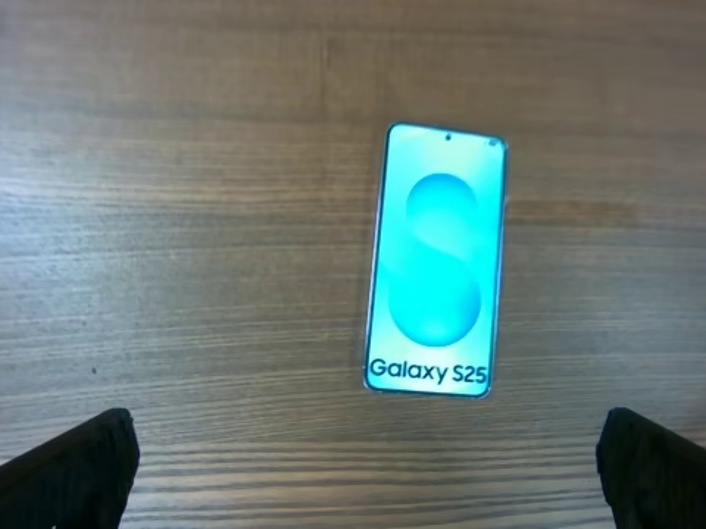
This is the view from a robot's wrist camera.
Q1. For alignment with the phone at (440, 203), would you move the gripper left or right?
A1. Right.

